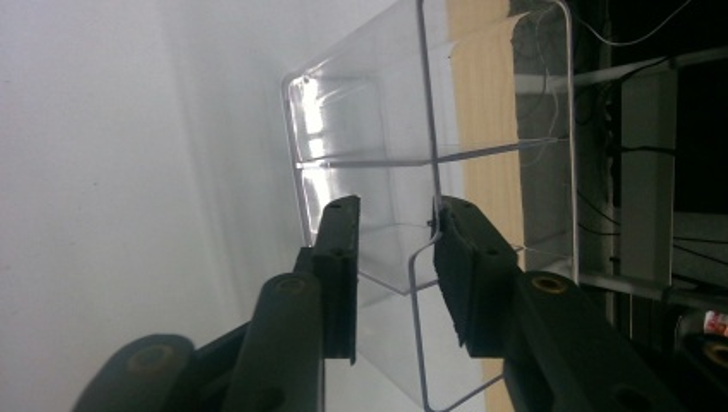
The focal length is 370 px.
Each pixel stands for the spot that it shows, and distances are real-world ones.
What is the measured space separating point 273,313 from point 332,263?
0.018m

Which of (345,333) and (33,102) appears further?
(33,102)

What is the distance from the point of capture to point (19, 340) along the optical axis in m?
0.127

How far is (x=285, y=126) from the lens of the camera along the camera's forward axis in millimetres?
176

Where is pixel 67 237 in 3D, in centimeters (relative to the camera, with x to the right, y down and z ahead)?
(-10.6, 1.2, 13.3)

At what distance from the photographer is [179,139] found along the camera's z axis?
15.1cm

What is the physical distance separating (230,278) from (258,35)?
110 millimetres

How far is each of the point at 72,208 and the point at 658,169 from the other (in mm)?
1536

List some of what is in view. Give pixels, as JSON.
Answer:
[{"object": "clear holder", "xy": [370, 155]}]

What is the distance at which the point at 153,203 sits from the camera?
0.147 meters

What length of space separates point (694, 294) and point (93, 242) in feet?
5.401

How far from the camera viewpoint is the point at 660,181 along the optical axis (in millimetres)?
1223

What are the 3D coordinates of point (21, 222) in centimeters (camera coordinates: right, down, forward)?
(-11.6, 0.6, 12.6)

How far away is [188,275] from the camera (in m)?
0.156

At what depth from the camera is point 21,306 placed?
0.127 metres

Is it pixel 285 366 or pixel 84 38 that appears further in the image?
pixel 84 38

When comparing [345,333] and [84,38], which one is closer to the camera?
[345,333]

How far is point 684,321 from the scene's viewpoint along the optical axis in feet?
4.421
